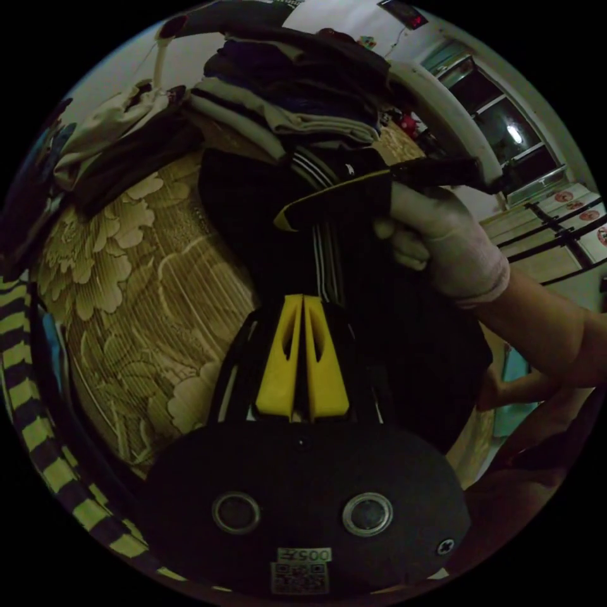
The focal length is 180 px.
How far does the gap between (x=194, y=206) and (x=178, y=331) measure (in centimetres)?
13.8

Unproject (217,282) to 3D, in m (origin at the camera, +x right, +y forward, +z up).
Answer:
(-0.085, 0.157, 0.026)

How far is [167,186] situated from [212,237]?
107 millimetres

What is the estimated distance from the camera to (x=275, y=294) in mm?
170

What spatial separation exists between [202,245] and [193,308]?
0.066 metres

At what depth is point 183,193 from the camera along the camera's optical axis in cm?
15.3

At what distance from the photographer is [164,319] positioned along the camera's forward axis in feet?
0.430

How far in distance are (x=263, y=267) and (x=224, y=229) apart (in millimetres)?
59

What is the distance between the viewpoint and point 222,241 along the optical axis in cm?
16.5

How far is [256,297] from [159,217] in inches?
5.82

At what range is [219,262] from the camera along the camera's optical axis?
0.524ft

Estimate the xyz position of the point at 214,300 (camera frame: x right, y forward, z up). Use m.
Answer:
(-0.086, 0.153, 0.009)

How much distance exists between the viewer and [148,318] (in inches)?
4.92

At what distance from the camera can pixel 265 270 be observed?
17.0cm

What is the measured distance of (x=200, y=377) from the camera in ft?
0.446

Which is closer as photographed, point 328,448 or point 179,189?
point 328,448

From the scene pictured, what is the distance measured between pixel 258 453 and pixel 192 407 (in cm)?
13.2

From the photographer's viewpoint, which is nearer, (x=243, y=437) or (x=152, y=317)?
(x=243, y=437)

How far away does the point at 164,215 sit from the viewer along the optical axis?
0.142 metres

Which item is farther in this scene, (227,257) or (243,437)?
(227,257)

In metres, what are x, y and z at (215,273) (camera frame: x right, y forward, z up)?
(-0.088, 0.157, 0.035)
